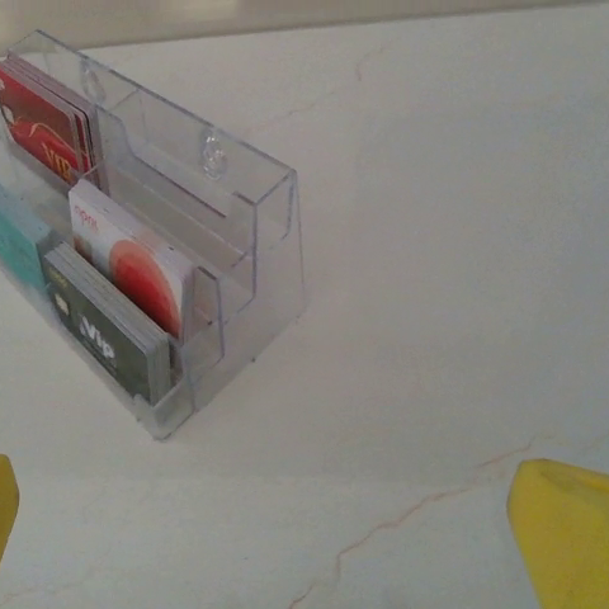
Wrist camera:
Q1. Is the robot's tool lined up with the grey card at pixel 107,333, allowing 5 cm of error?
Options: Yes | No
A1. No

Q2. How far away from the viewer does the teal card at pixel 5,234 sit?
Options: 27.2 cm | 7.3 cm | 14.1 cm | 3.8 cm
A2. 27.2 cm

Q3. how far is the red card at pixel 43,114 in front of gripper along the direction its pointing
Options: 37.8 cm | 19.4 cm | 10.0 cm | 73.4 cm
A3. 19.4 cm

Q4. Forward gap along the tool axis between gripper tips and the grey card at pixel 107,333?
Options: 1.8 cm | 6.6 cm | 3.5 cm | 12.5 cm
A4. 12.5 cm

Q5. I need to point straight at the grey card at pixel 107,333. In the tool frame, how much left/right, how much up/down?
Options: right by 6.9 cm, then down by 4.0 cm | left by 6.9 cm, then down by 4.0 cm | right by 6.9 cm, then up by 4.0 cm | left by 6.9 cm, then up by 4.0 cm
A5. left by 6.9 cm, then down by 4.0 cm

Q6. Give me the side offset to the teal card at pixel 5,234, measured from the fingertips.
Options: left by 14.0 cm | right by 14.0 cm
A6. left by 14.0 cm

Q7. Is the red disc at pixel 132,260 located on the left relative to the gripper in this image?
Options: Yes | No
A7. Yes

